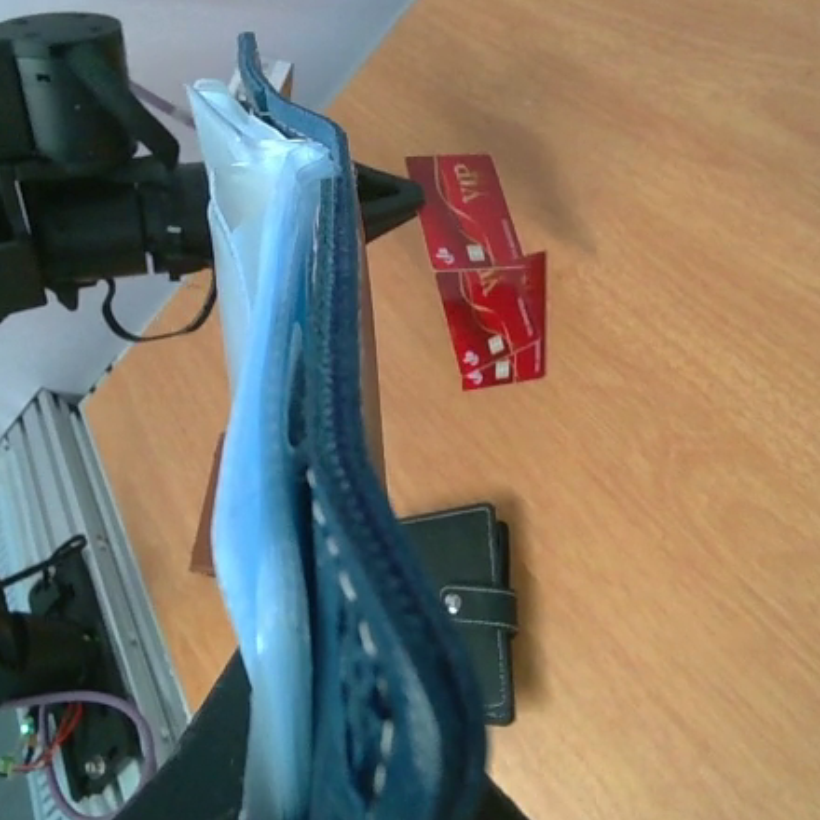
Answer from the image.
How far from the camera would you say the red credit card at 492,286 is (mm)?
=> The red credit card at 492,286 sits about 460 mm away.
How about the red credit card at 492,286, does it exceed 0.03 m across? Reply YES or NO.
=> YES.
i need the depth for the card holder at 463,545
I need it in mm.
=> It's about 390 mm away.
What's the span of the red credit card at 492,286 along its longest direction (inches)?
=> Looks like 5.4 in.
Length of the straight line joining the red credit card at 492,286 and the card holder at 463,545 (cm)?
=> Best guess: 16.8 cm.
